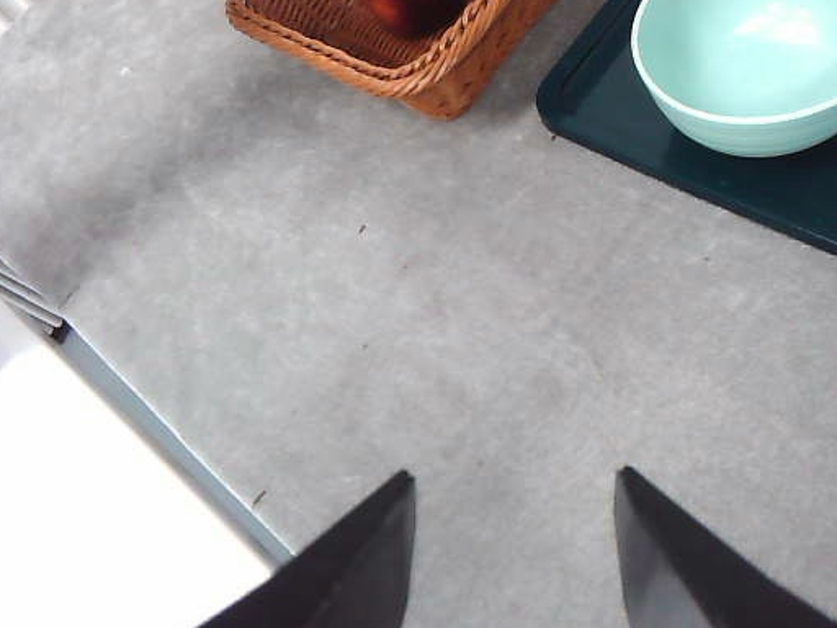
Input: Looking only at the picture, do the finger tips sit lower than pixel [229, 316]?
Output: yes
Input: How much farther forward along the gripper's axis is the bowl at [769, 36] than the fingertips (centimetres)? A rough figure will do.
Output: approximately 30 cm
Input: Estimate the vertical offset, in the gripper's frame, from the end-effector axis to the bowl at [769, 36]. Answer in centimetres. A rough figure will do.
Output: up 7 cm
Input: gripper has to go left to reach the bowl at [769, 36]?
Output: no
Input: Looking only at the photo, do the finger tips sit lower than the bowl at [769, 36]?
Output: yes
